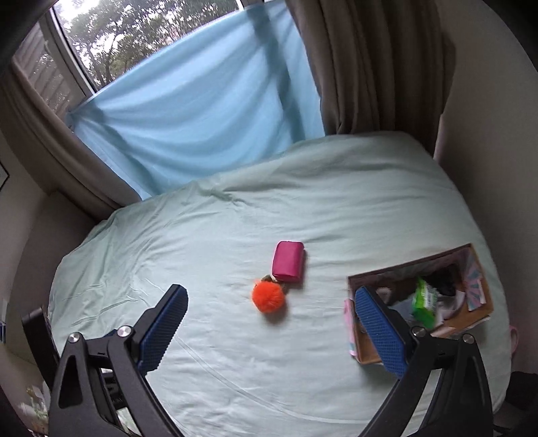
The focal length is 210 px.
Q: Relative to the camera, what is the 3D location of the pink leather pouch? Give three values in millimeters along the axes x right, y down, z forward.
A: (46, 71, 502)
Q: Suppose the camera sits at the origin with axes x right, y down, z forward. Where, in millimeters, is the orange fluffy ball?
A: (-4, 147, 450)
